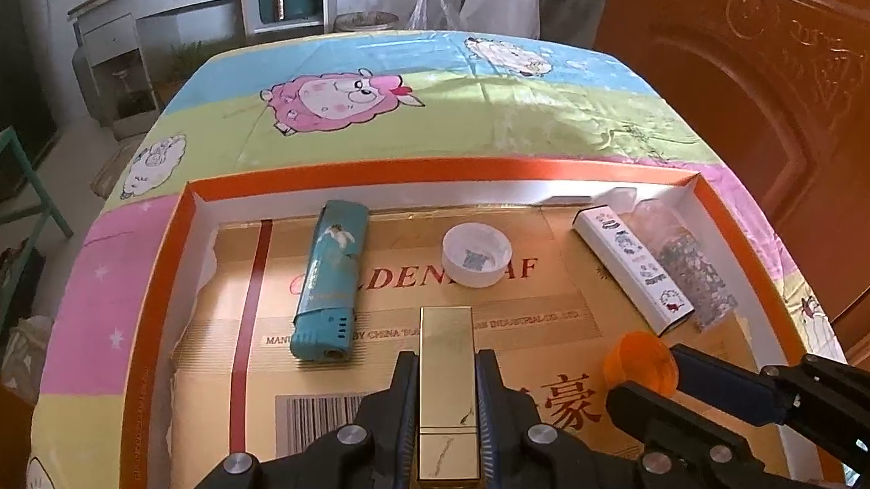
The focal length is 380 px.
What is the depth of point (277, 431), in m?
0.113
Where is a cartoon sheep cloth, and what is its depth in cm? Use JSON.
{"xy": [331, 101], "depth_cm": 26.2}
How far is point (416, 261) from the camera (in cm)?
17.1
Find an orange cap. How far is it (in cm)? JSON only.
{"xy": [640, 357], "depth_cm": 12.6}
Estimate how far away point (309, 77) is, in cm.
28.9
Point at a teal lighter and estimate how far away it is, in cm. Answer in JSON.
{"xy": [324, 316], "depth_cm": 13.2}
